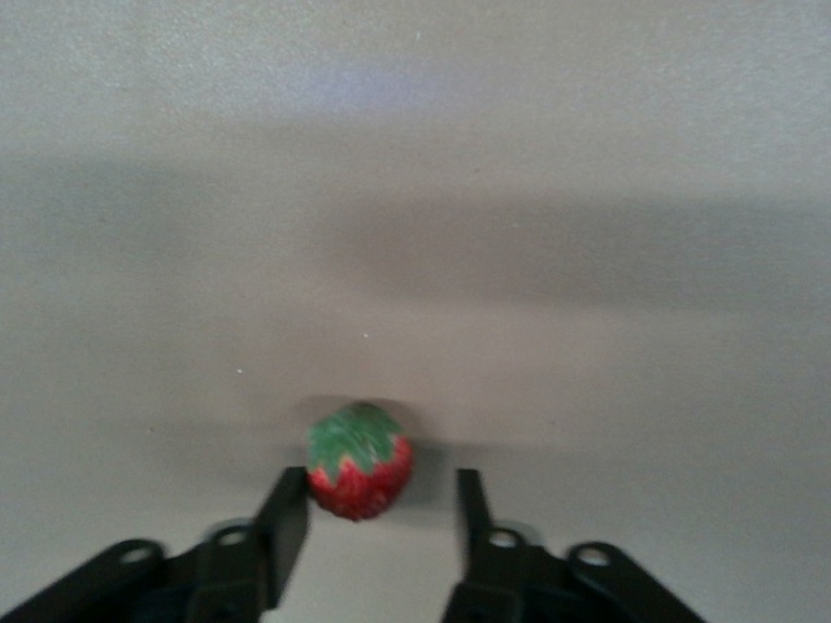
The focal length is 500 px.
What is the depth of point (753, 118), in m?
0.13
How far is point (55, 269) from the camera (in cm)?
15.2
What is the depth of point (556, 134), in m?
0.14
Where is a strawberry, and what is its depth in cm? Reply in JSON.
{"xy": [359, 467], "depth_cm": 14.1}
